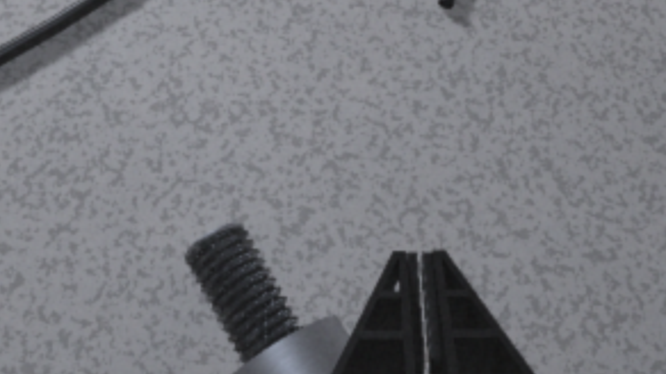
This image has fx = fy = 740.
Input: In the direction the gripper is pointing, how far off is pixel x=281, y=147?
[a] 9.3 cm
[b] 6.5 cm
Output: a
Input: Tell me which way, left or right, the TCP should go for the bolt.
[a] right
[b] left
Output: b
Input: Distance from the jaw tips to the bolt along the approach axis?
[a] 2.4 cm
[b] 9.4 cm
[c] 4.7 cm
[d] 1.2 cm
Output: a
